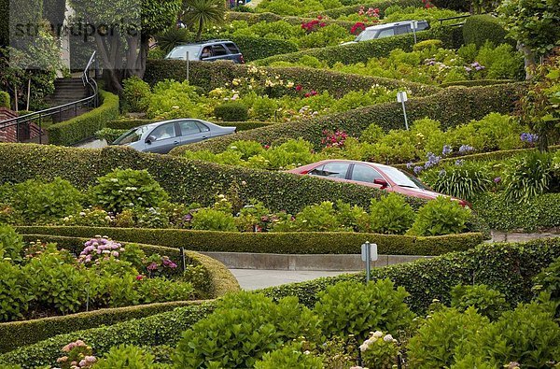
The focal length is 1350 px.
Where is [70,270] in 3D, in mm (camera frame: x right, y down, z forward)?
(-2591, 1062, 16641)

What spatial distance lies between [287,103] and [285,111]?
1.35 metres

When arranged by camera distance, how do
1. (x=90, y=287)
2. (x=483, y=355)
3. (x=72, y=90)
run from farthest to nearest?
(x=72, y=90), (x=90, y=287), (x=483, y=355)

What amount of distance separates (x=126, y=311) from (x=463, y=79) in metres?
27.3

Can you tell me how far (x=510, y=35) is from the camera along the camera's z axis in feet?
99.7

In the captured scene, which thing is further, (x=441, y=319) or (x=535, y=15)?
(x=535, y=15)

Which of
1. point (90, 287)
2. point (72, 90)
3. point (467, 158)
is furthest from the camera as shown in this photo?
point (72, 90)

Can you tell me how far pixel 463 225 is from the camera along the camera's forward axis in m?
20.9

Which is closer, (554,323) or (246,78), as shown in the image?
(554,323)

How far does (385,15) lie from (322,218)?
41287 millimetres

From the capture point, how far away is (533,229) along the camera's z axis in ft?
74.6

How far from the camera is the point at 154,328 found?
14.0 m

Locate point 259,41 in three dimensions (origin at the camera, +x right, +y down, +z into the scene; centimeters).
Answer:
(-78, -553, 5216)

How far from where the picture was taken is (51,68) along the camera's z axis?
3728 centimetres

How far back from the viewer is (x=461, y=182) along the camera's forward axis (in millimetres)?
24938

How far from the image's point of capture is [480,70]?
41.8m

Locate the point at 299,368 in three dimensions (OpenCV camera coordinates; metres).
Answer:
(0.16, 1.53, 11.18)

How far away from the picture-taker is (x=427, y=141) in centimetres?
2983

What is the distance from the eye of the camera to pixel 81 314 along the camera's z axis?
1505 centimetres

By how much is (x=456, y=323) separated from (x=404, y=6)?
2015 inches

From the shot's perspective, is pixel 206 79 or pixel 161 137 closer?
pixel 161 137

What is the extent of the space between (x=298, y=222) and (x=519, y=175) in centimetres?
495

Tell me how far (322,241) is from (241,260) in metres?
1.32
